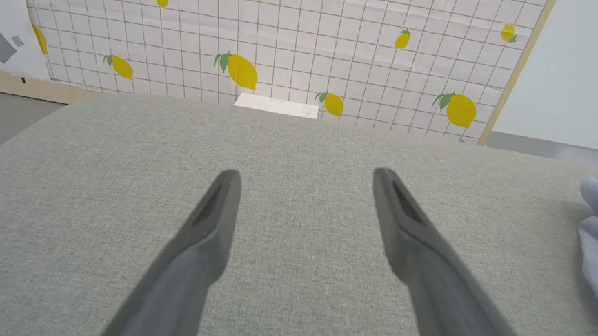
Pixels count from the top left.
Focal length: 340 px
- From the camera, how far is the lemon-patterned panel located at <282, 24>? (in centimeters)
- About 79.1 cm
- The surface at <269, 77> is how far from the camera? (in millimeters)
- About 873 mm
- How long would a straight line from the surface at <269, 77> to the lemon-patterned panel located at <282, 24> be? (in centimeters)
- About 14.0 cm
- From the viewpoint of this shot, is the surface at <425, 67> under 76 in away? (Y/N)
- Y
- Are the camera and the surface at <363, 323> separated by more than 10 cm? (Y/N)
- Y
